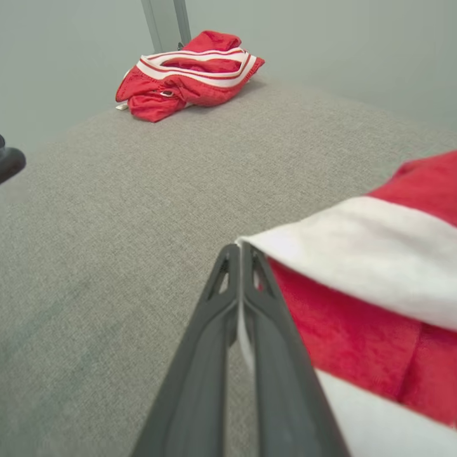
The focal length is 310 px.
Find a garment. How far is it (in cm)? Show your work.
Location: (197, 75)
Opposite edges: (128, 101), (249, 52)
Apparent span = √((249 - 128)² + (101 - 52)²) = 131 px
Physical span ≈ 17.6 cm
Depth = focal length · physical span / apparent span = 310 · 17.6 / 131 = 41.6 cm
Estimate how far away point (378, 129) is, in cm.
32.9
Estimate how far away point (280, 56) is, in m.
0.788
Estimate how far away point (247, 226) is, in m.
0.247
